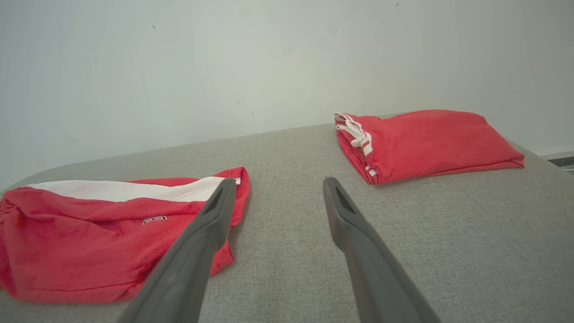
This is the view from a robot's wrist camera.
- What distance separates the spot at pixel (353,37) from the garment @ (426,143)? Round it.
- 34 cm
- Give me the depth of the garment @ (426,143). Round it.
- 25 cm
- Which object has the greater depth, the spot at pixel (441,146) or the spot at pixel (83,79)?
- the spot at pixel (83,79)
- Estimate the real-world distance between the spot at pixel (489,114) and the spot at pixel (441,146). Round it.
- 47 cm
